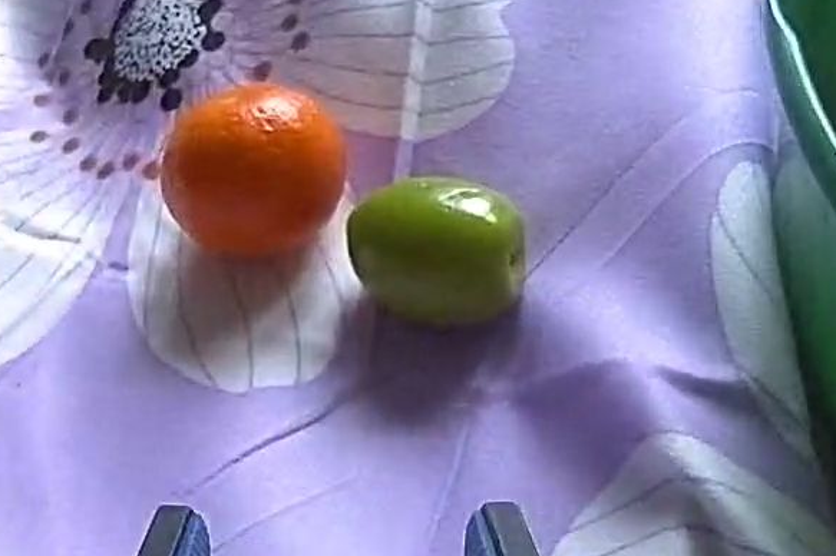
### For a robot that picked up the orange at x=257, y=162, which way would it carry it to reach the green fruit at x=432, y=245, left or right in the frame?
Right

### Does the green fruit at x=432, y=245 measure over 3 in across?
Nope

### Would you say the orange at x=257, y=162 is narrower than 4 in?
Yep

